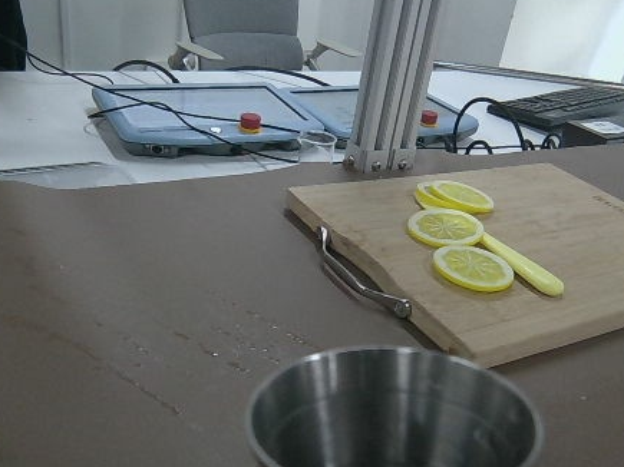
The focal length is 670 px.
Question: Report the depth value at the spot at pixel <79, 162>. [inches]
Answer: 33.3

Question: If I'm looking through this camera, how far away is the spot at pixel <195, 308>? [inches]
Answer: 16.6

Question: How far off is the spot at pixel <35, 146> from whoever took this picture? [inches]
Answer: 34.3

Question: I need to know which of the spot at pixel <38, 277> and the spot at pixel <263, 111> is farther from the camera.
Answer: spot at pixel <263, 111>

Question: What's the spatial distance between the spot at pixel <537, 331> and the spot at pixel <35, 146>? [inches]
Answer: 27.3

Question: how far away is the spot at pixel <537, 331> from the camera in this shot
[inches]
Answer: 16.6

